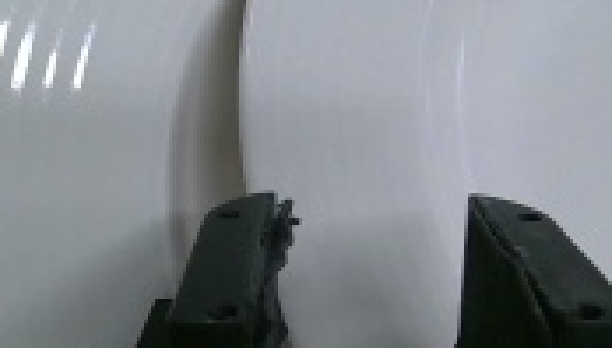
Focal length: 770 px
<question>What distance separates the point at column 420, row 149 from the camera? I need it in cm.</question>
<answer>The camera is 11.4cm from the point at column 420, row 149.</answer>
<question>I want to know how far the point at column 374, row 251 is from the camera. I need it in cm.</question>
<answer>It's 10.2cm away.</answer>
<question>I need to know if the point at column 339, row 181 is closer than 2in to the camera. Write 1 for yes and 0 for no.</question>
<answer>0</answer>
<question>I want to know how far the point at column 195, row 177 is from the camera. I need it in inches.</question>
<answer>Approximately 4.0in.</answer>
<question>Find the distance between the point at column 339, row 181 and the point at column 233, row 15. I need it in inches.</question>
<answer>Somewhere around 1.1in.</answer>
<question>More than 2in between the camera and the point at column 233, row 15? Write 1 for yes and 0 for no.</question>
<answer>1</answer>
